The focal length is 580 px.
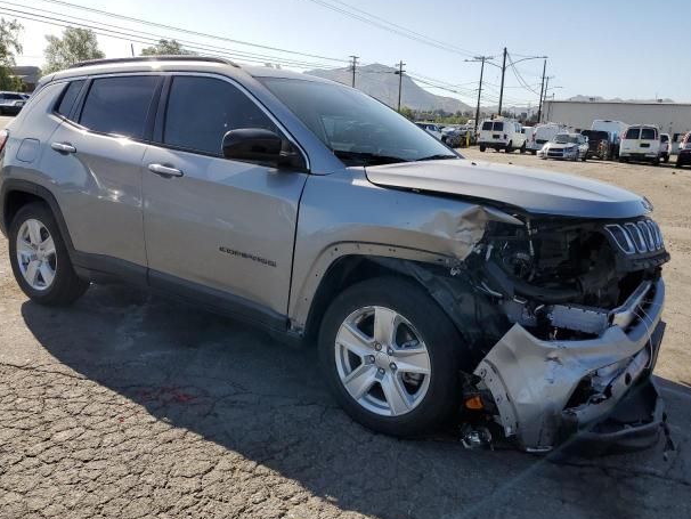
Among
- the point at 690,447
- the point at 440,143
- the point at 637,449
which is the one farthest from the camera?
the point at 440,143

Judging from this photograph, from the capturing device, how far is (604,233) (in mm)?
2759

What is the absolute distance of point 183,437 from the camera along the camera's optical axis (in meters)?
2.97

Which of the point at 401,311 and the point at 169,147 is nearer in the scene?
the point at 401,311

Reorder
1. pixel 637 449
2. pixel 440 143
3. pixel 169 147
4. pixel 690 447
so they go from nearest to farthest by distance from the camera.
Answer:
pixel 637 449
pixel 690 447
pixel 169 147
pixel 440 143

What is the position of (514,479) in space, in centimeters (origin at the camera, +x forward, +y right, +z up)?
(278, 81, -105)

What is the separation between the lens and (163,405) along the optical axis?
328 cm

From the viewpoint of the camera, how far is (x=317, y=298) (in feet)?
10.3

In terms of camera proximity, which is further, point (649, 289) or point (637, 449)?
point (649, 289)

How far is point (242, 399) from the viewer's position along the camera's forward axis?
3.39 metres

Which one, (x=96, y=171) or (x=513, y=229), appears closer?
(x=513, y=229)

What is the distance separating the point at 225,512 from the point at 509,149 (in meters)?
42.6

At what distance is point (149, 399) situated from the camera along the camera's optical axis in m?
3.34

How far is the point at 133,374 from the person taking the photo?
143 inches

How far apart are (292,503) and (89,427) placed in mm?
1216

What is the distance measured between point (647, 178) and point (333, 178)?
74.7 feet

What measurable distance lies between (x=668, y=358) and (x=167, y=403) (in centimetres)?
363

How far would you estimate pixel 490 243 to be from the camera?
271 centimetres

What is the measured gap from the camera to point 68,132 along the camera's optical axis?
14.2 feet

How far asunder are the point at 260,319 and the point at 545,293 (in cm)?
159

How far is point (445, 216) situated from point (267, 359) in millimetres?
1846

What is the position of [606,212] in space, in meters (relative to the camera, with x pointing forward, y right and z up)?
(2.75, 1.23, 0.22)

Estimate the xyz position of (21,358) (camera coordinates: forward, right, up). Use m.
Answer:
(3.75, -2.10, -0.64)
